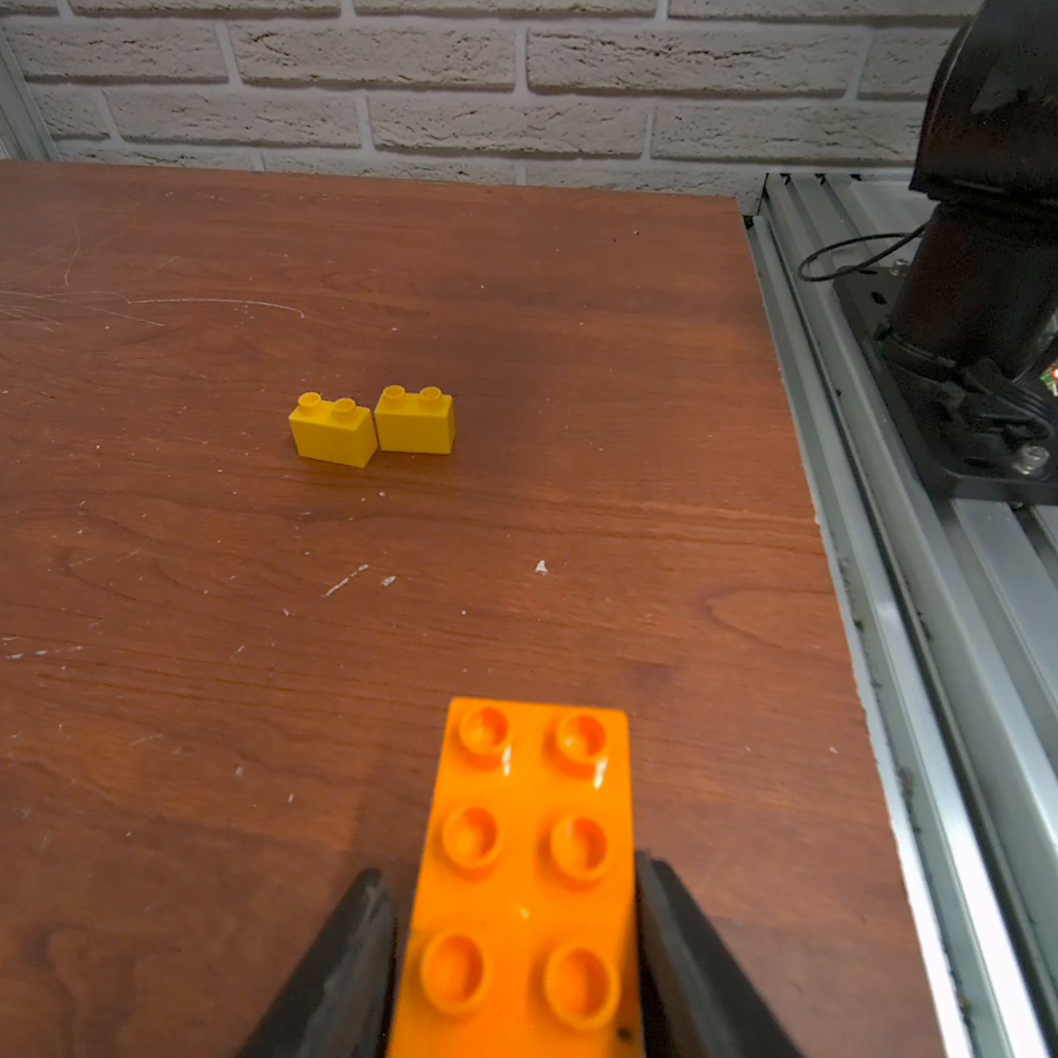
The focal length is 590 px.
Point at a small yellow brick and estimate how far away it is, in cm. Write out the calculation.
Location: (416, 416)
Endpoints: (374, 417), (454, 421)
Span in pixels = √((454 − 374)² + (421 − 417)²) = 80 px
Actual span ≈ 3.4 cm
Distance = focal length × actual span / span in pixels = 590 × 3.4 / 80 = 25.1 cm
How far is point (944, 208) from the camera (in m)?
0.261
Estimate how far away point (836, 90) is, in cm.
48.0
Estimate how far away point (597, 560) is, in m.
0.217
